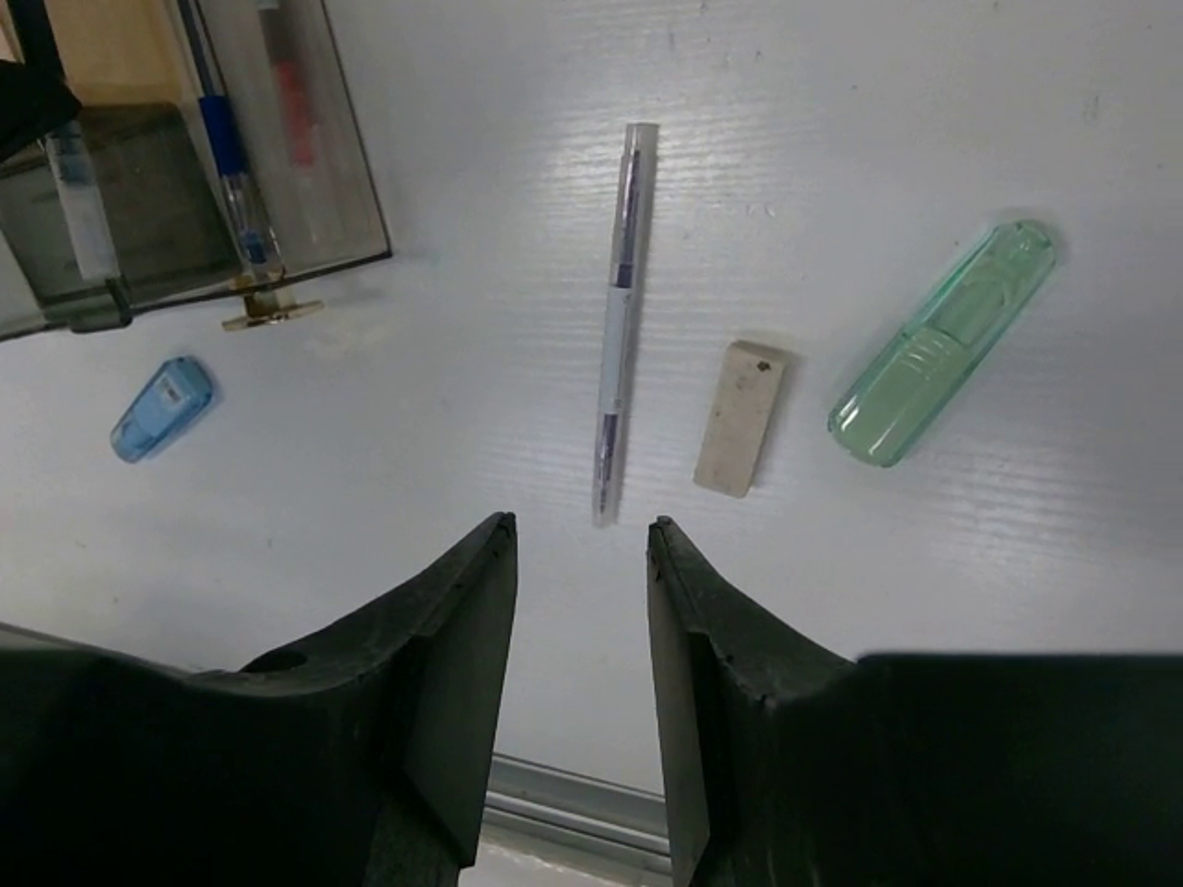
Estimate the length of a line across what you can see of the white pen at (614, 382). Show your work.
Actual span: about 15.5 cm
Edges: (599, 525), (643, 125)
Span in pixels = sqrt((643 - 599)^2 + (525 - 125)^2) = 402 px
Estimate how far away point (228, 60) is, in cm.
28.3
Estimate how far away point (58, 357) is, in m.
0.391
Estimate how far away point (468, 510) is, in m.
0.328
